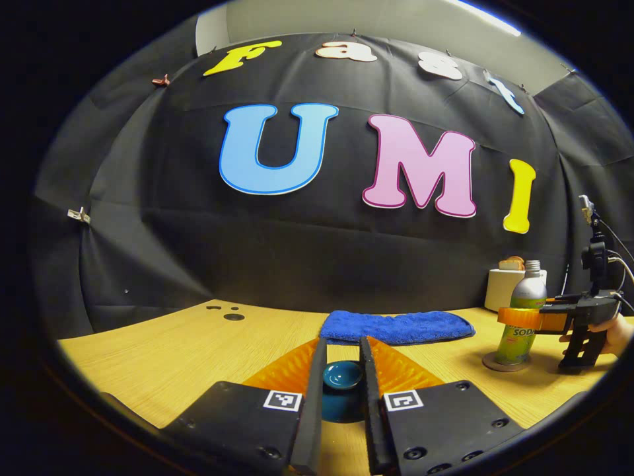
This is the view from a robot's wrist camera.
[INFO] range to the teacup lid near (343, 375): 9.7 centimeters
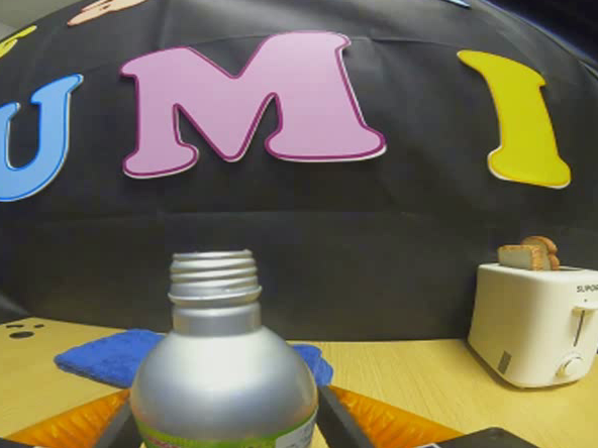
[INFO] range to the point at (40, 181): 53.1 centimeters
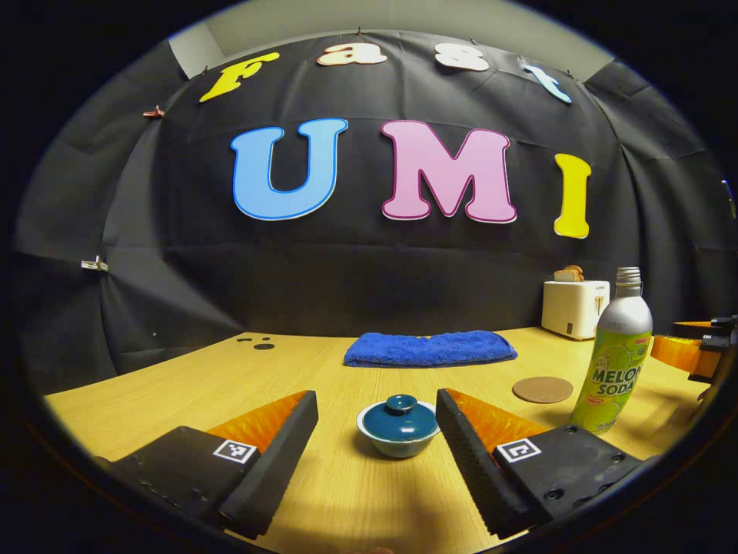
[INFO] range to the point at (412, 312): 62.4 centimeters
